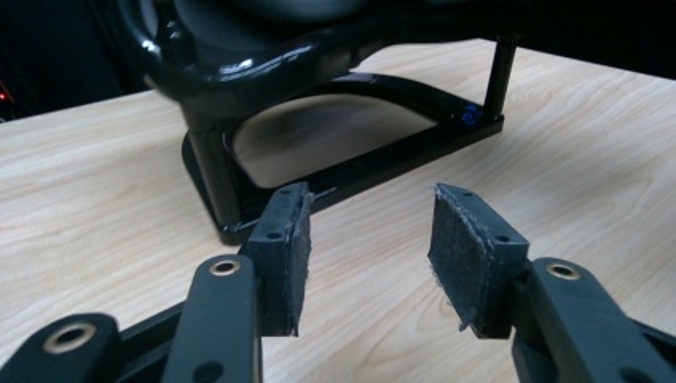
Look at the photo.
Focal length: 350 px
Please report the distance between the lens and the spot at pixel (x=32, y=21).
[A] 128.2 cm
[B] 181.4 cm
A
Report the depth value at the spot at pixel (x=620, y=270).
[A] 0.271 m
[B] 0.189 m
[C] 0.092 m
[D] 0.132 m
B
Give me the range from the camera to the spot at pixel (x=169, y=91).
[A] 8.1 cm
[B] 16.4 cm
B
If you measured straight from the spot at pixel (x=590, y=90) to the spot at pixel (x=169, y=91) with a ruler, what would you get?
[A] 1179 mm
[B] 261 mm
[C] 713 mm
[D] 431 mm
D
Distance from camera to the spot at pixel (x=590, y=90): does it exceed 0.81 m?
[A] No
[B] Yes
A
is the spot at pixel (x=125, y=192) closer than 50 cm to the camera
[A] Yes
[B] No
A
